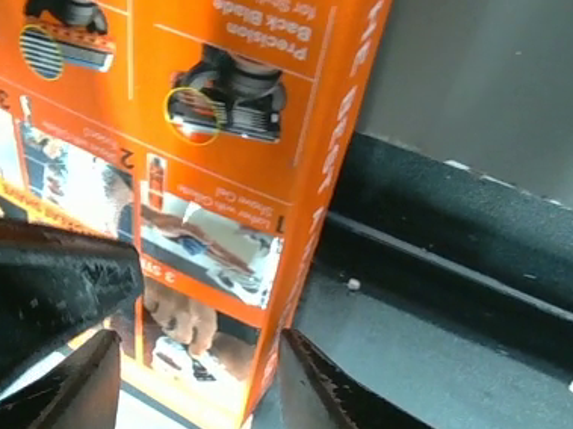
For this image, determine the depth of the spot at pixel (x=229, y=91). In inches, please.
3.7 inches
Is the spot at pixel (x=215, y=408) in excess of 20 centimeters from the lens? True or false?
false
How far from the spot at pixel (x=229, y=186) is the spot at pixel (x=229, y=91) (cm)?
1.9 centimeters
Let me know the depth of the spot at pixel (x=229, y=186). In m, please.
0.106 meters
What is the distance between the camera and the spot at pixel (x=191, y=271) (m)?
0.125 meters
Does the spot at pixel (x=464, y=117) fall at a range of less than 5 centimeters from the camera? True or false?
false
